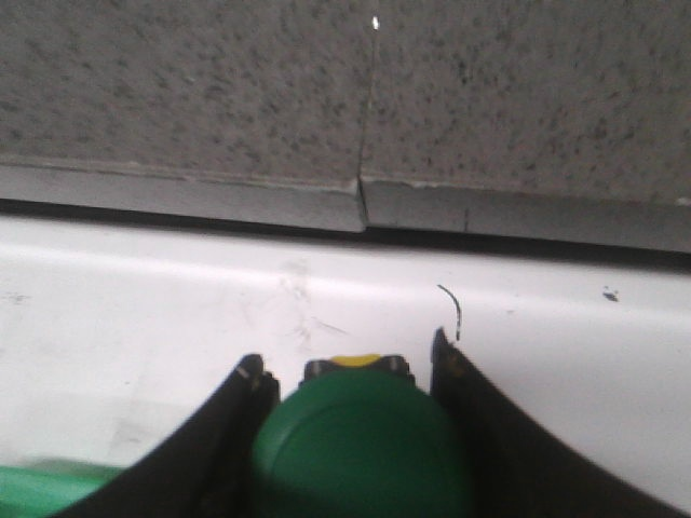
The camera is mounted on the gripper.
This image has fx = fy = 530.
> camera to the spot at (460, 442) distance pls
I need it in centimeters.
8.8 cm
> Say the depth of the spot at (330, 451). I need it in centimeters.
8.8 cm
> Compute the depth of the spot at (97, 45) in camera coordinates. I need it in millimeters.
190 mm
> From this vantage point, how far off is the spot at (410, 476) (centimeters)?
8.6 cm
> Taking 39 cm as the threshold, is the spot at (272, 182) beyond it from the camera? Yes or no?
no
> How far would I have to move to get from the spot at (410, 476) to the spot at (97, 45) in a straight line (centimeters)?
17.9 cm
